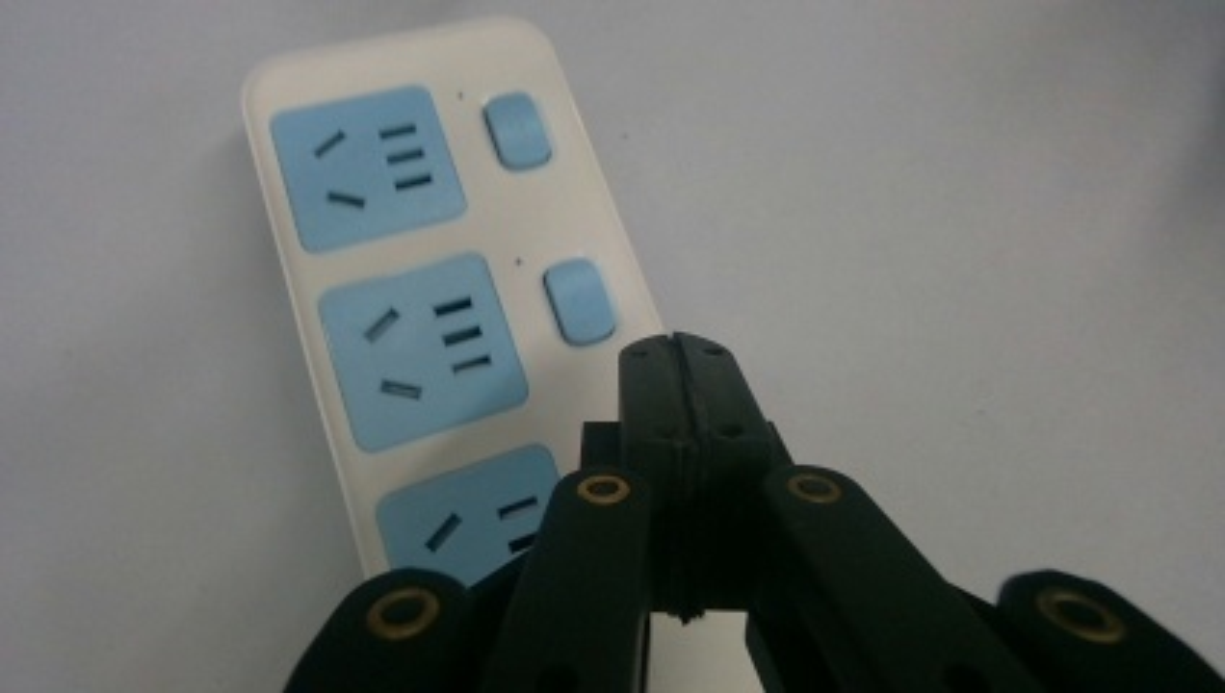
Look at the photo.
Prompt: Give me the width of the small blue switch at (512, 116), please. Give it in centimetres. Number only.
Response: 1.1

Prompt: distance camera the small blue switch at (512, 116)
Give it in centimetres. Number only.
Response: 14.2

